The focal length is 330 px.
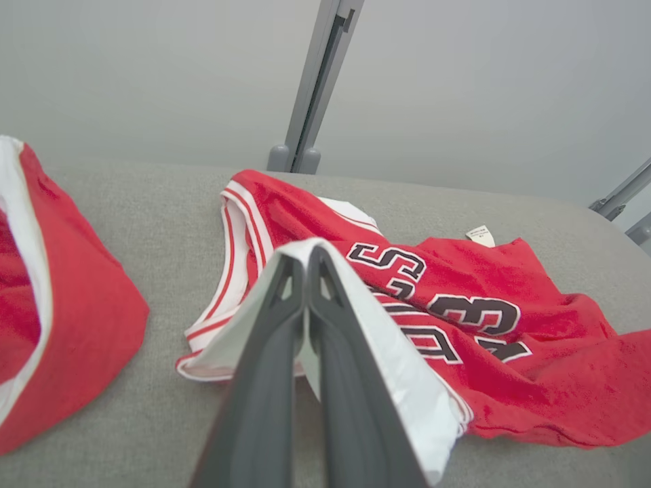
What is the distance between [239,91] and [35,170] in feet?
1.39

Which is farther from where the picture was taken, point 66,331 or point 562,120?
point 562,120

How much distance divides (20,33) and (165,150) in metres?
0.26

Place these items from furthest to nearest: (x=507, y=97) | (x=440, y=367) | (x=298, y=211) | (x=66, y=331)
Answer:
1. (x=507, y=97)
2. (x=298, y=211)
3. (x=440, y=367)
4. (x=66, y=331)

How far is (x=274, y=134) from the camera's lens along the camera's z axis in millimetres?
652

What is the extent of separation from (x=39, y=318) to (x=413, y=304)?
0.800ft

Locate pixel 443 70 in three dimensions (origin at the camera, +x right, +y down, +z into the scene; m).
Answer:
(0.229, -0.336, 0.630)

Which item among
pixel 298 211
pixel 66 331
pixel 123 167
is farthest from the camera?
pixel 123 167

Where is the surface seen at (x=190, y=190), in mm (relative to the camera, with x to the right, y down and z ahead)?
(-144, -57, 350)

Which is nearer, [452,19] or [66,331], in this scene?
[66,331]

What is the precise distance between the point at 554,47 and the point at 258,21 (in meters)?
0.58

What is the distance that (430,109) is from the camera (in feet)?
2.27

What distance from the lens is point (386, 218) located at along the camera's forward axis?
1.317ft

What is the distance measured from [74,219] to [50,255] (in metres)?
0.06

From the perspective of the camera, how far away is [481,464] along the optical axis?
0.787 feet

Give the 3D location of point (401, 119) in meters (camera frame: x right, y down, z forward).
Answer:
(0.160, -0.263, 0.696)

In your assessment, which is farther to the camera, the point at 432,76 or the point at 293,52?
the point at 432,76

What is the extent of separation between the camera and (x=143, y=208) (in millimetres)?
309

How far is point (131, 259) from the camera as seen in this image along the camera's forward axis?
0.872 ft

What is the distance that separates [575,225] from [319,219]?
498mm

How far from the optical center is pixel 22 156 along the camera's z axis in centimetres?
20.6

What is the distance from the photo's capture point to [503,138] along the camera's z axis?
79.8cm

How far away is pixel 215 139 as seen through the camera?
63.0 centimetres
